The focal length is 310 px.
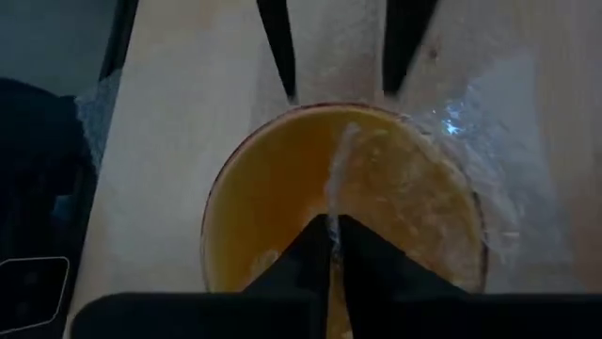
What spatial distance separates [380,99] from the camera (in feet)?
0.676

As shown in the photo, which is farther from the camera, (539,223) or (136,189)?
(136,189)

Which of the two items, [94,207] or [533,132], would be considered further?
[94,207]

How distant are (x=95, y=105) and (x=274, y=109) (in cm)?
15.1

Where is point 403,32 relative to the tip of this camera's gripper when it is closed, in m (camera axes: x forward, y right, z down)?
(0.015, 0.031, -0.075)

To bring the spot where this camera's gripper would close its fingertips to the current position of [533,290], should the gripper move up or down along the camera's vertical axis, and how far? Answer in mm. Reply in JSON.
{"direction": "down", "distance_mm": 48}

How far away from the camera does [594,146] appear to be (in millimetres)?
177

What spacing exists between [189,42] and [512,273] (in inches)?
10.81

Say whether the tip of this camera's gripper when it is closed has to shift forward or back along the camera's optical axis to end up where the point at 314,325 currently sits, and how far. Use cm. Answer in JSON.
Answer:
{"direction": "back", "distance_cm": 7.4}

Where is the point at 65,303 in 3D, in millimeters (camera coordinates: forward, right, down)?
(210, -165, 93)

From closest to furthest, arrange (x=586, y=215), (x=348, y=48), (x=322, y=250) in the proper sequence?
(x=322, y=250)
(x=586, y=215)
(x=348, y=48)

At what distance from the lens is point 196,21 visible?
0.248 m

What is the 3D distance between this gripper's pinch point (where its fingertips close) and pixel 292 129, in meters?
0.036

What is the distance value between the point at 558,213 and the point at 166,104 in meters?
0.271

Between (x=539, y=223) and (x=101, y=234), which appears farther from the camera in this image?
(x=101, y=234)

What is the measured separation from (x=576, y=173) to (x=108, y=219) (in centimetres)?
30.7

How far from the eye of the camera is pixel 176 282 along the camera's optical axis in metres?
0.202

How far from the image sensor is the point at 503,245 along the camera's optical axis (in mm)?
174

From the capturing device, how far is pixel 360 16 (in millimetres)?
222

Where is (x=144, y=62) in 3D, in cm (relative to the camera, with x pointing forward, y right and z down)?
(24.8, -12.9, -8.9)

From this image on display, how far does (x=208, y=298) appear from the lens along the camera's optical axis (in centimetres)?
3.3

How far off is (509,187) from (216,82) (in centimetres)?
21.1

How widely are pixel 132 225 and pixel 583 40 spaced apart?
0.325 m

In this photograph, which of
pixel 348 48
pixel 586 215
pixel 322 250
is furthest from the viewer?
pixel 348 48

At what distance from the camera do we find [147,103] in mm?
239

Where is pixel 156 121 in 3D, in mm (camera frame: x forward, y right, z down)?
(233, -112, -38)

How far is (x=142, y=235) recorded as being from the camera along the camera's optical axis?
0.702ft
